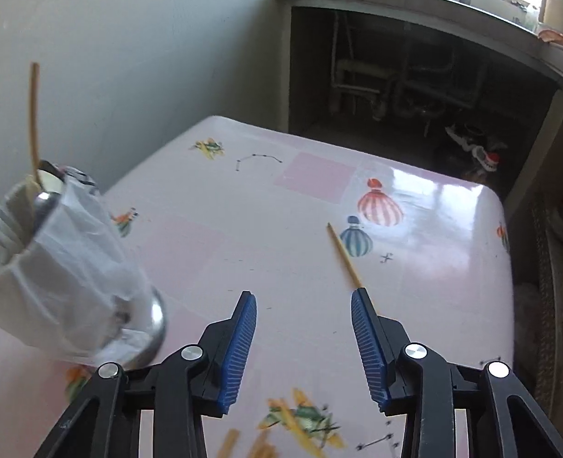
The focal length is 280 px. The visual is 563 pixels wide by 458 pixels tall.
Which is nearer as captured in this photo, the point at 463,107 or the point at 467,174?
the point at 467,174

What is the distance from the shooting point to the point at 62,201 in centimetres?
13.2

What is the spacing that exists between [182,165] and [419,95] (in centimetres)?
110.9

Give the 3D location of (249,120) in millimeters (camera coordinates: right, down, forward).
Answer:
(-130, -420, 1043)

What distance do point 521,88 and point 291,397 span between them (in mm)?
1299

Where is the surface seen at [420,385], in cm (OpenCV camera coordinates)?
(3.4, 4.0, 5.7)

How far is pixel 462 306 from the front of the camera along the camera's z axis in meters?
0.245

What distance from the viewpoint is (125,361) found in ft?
0.599

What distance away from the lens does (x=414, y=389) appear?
0.194 ft

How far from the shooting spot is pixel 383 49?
3.673 feet

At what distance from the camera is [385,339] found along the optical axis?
7.8 cm

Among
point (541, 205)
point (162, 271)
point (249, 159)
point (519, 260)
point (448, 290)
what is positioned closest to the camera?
point (448, 290)

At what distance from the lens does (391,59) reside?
1.119 m

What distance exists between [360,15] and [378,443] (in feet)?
3.771

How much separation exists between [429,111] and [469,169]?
0.421 m

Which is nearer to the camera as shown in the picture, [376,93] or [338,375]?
[338,375]

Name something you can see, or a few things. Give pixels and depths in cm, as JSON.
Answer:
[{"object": "holder", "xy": [62, 267], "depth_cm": 12.4}, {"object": "single chopstick", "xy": [344, 257], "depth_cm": 29.9}]

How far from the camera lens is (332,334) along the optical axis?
0.791 feet
